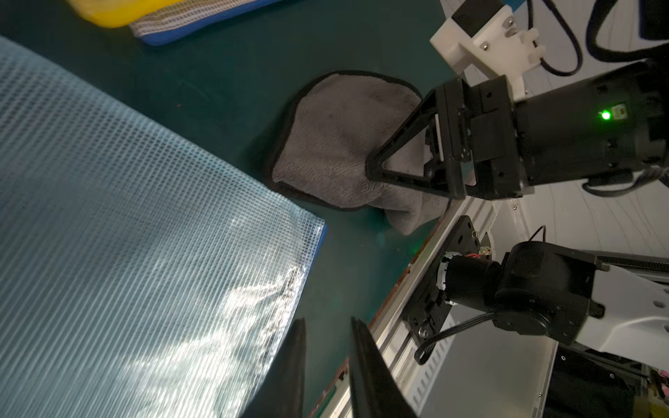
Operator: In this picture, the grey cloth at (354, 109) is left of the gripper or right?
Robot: Right!
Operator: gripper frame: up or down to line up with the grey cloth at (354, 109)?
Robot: Move up.
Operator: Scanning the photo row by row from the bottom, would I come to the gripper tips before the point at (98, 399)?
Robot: No.
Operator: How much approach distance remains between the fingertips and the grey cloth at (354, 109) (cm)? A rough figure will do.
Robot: Something like 16 centimeters.
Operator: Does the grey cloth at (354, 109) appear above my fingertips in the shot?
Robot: Yes.
